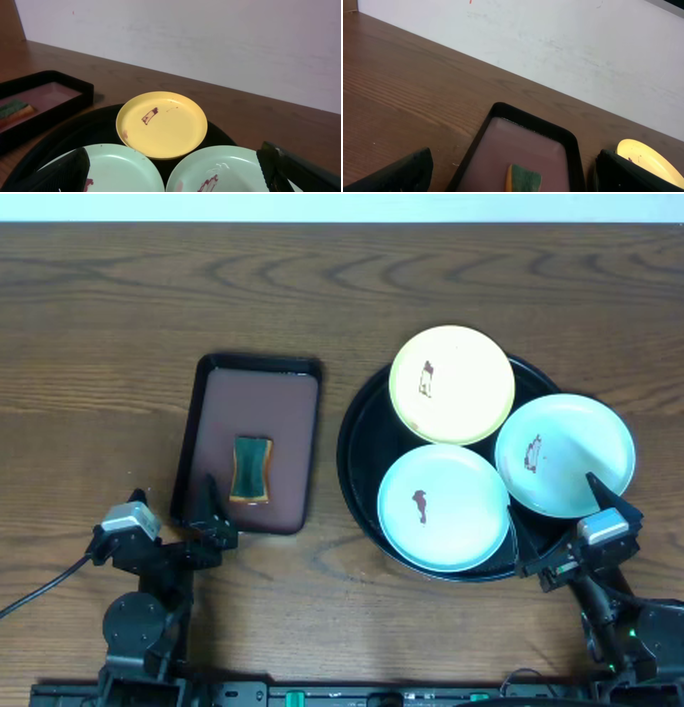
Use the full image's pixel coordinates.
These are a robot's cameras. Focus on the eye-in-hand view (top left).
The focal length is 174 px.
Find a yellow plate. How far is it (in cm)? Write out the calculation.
Position in the image: (161, 123)
Opposite edges: (124, 104), (199, 144)
Size in pixels = √((199 - 124)² + (144 - 104)²) = 85 px
Physical size ≈ 17.8 cm
Distance from the camera = focal length · physical size / size in pixels = 174 · 17.8 / 85 = 36.4 cm
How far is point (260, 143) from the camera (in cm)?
37.0
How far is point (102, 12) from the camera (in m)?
0.662
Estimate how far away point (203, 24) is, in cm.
55.1
